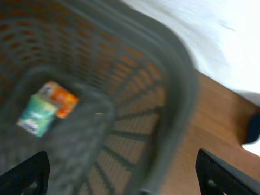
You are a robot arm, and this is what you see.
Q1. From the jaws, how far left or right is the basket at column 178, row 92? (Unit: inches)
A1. right 2.2 in

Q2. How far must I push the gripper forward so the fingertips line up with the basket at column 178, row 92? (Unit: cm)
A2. 9.5 cm

